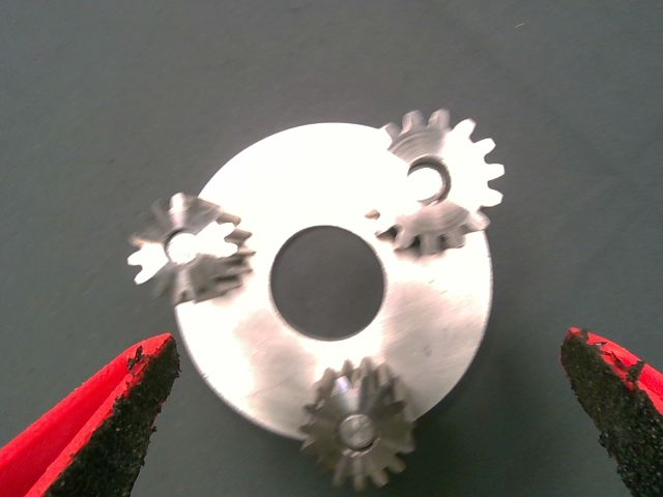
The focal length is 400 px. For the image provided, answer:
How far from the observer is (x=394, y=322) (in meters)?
0.167

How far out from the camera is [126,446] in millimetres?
73

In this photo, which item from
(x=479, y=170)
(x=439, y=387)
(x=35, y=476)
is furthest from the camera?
(x=439, y=387)

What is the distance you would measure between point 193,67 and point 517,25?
14.7 cm

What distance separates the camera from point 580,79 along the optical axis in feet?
0.559

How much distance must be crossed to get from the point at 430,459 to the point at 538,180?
126 millimetres

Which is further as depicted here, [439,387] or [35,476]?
[439,387]

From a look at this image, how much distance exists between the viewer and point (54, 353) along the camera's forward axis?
0.573 feet

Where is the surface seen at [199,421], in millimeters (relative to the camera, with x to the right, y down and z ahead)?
(-60, 78, 172)

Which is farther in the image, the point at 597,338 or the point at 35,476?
the point at 597,338

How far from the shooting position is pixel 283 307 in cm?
17.6

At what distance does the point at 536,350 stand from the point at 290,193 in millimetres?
123

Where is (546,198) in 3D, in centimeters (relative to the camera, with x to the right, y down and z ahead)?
(8.9, -1.9, 16.9)

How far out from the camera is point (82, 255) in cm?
17.8

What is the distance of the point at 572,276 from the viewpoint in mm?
166

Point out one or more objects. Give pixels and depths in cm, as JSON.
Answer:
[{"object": "round metal plate", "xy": [435, 331], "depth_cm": 16.5}, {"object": "larger gear", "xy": [444, 179], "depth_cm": 13.9}]

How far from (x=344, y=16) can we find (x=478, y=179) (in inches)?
3.99

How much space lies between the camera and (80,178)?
18.1 centimetres
